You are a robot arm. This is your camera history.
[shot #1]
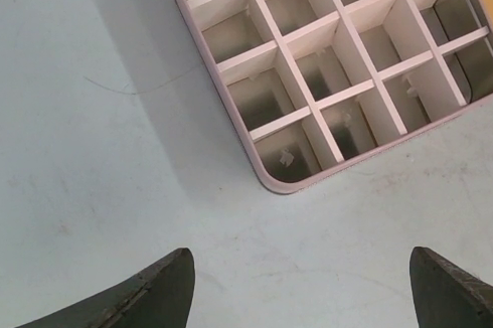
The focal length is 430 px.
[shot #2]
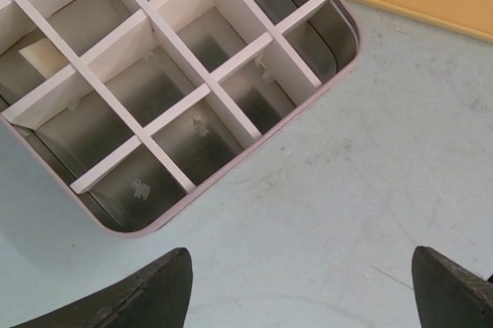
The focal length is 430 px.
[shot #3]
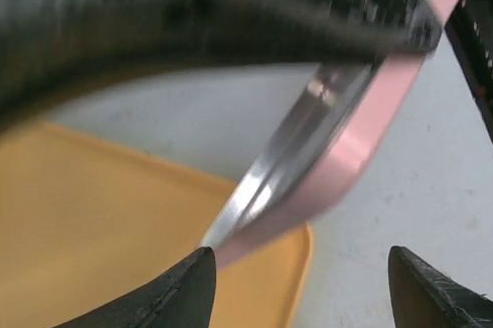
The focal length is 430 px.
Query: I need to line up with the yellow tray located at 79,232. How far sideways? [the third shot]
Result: Left by 19 centimetres
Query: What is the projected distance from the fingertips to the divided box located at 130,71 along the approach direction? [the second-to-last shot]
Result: 15 centimetres
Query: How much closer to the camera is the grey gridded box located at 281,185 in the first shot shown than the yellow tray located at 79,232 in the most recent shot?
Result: 10 centimetres
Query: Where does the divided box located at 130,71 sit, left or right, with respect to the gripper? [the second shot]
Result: Left
